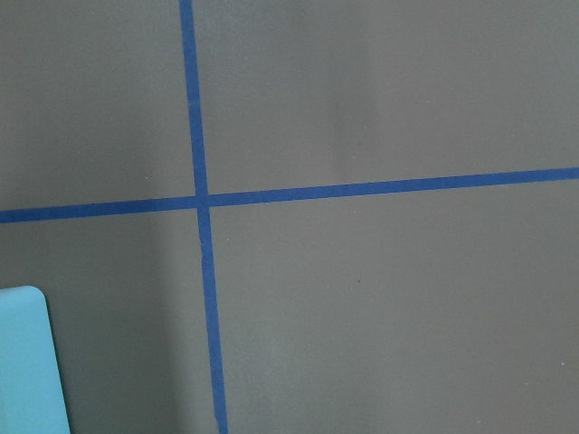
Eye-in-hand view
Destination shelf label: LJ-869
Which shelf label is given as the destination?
LJ-869

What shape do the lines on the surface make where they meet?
They make a cross shape.

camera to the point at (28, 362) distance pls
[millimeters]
Depth: 293 millimeters.

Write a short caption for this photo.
Blue lines crossing on grey

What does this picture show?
It shows a plain grey surface crossed by two dark blue lines, with part of a light blue object at the lower left.

